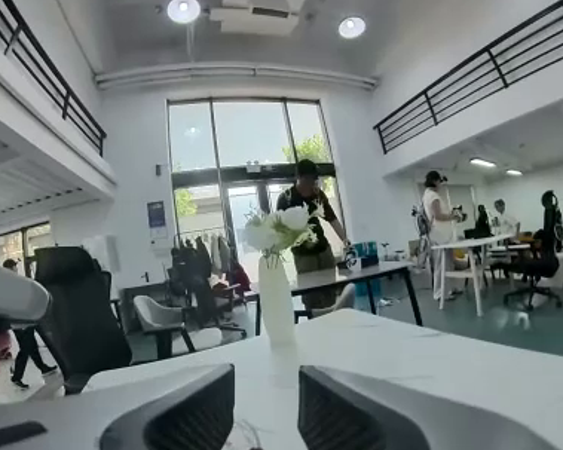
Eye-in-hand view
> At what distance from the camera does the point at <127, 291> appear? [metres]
Close to 3.135 m.
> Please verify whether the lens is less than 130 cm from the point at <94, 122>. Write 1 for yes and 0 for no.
0
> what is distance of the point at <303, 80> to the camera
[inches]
I'd estimate 197.4 in.
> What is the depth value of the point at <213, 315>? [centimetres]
Around 216.4 cm.
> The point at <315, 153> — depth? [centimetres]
The depth is 505.8 cm.
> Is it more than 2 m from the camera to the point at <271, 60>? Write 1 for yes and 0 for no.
1
